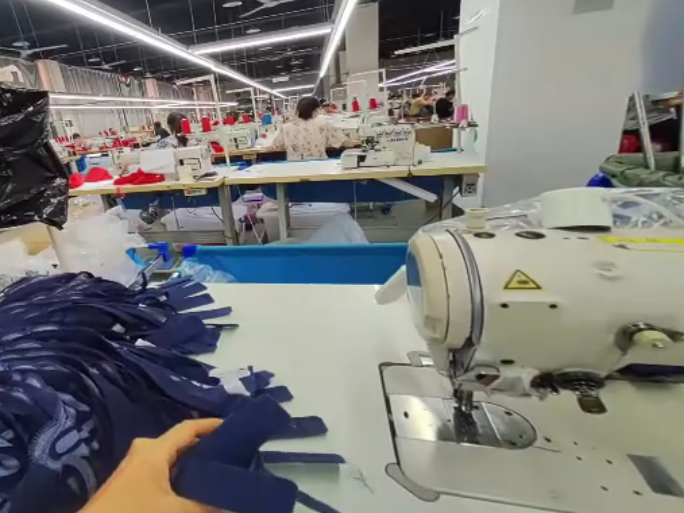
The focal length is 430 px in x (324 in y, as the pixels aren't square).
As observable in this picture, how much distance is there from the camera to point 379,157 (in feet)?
7.187

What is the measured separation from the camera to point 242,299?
72.7 cm

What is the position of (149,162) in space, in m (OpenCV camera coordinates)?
(-1.015, -0.685, 2.151)

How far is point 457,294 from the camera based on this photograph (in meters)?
0.348

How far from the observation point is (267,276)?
104.3cm

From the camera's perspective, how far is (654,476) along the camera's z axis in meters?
0.465

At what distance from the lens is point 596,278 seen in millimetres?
351

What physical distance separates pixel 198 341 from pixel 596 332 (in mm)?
414

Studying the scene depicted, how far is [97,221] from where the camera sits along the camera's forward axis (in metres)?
0.837

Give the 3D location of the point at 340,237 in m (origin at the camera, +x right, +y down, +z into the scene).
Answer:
(-0.014, -0.113, 2.060)

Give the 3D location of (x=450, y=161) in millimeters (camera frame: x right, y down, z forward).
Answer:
(496, -623, 2387)

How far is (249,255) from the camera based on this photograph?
3.285ft

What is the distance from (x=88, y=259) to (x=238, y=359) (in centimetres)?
50.6

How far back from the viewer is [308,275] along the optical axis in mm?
1059
